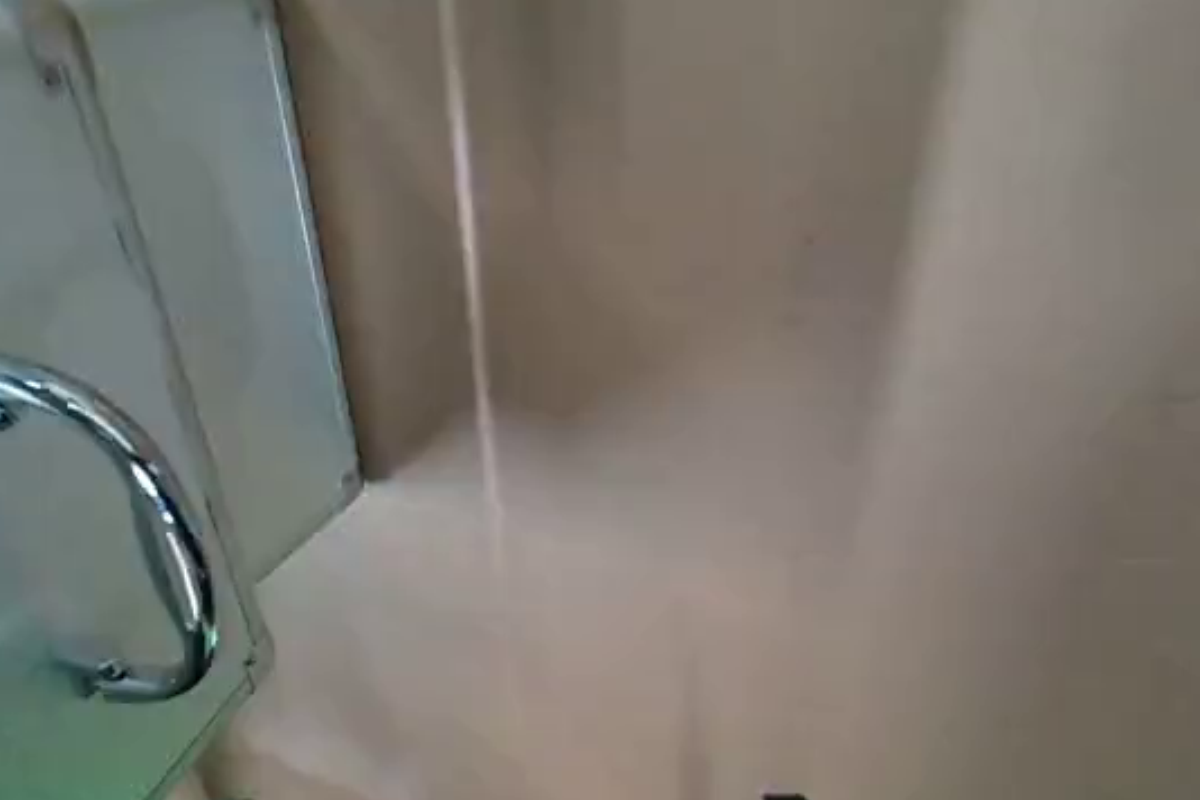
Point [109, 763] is 195 millimetres above the table.
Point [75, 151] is 113 millimetres above the table.
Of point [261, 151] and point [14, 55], point [261, 151] is lower.
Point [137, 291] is 107 millimetres above the table.
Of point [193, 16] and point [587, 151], point [587, 151] is lower.
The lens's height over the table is 283 millimetres.
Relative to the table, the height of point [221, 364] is 72 millimetres.
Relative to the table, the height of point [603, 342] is 0 millimetres.
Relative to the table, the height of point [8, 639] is 203 millimetres.
